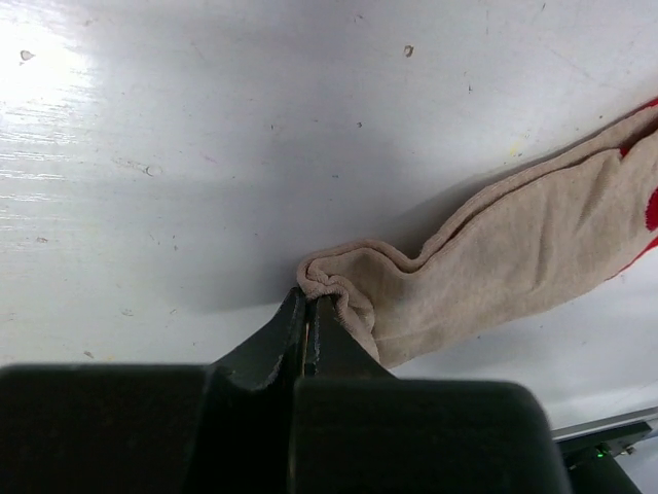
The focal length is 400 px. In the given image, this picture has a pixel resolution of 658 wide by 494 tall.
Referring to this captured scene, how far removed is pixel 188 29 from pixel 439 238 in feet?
0.340

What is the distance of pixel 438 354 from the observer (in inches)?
8.64

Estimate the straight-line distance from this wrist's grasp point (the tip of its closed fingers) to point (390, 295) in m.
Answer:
0.031

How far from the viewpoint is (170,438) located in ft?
0.101

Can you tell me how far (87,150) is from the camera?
3.91 inches

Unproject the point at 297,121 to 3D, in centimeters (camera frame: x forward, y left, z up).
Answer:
(11.0, 0.8, 3.5)

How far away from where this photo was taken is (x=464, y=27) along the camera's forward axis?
10.7cm

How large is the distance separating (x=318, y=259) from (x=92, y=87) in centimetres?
8.2

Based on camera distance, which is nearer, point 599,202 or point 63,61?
point 63,61

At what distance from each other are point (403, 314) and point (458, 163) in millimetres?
62

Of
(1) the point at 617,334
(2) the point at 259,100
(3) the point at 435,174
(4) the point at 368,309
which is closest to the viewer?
(2) the point at 259,100

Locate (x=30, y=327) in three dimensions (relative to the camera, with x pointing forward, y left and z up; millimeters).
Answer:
(128, 96, -25)

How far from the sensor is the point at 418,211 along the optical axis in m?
0.146

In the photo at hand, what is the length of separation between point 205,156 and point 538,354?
24.2cm

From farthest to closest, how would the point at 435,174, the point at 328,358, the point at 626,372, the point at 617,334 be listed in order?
the point at 626,372 → the point at 617,334 → the point at 435,174 → the point at 328,358

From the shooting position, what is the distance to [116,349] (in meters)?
0.145

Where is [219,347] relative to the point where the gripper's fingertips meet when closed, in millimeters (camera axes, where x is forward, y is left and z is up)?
(11, 37, -21)

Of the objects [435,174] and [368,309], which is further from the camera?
[368,309]

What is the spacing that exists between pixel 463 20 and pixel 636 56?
2.72 inches

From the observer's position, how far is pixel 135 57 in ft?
0.294

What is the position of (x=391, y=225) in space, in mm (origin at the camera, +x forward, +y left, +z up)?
(146, -23, 9)

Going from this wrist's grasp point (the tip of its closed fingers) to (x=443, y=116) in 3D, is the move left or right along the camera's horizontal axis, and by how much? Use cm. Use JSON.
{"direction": "right", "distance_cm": 4.2}

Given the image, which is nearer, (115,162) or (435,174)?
(115,162)

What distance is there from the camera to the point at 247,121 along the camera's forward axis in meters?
0.106

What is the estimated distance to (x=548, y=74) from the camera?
12.4cm

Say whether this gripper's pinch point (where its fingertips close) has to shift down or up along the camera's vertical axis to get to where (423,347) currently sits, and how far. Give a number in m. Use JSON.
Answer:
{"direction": "down", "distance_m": 0.028}

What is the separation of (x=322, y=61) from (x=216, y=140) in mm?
34
